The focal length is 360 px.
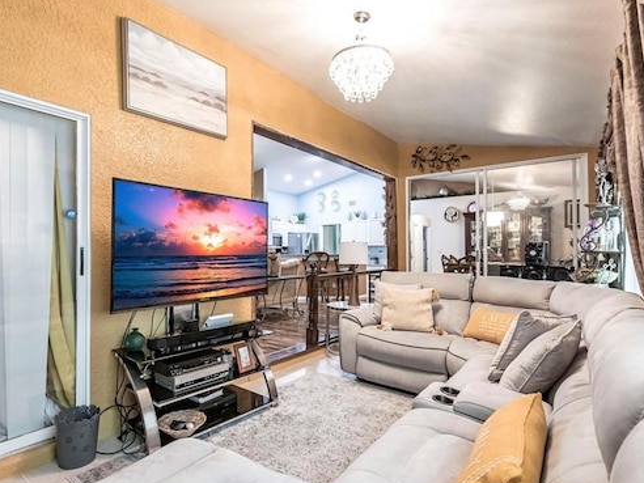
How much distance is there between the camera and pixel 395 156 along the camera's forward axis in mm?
5838

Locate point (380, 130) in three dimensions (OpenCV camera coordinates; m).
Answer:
(0.79, -1.55, 5.25)

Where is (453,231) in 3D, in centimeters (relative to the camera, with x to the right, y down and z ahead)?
(199, -15, 580)

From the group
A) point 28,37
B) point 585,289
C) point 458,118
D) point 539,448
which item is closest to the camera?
point 539,448

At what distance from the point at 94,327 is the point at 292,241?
833 cm

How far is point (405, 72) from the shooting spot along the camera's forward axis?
3261 millimetres

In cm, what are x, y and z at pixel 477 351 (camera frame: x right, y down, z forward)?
(114, 82, 279)

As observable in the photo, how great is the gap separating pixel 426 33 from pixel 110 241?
2.51 meters

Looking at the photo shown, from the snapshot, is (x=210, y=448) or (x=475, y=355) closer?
(x=210, y=448)

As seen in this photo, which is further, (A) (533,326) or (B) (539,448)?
(A) (533,326)

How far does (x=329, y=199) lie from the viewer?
10965 mm

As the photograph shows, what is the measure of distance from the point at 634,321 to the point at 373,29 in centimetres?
231

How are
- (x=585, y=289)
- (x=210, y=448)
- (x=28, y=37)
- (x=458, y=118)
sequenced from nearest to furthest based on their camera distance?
(x=210, y=448), (x=28, y=37), (x=585, y=289), (x=458, y=118)

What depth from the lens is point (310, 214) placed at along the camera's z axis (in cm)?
1135

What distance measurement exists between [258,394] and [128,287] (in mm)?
1364

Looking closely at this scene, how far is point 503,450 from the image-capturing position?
0.94 m

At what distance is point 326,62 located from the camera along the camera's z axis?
327cm

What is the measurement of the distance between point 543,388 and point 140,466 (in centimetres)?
180

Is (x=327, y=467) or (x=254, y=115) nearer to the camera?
(x=327, y=467)

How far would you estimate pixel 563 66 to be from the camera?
2.87 m

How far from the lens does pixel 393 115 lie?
4.52 m

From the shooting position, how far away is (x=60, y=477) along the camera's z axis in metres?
1.77

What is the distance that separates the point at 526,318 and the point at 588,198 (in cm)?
337
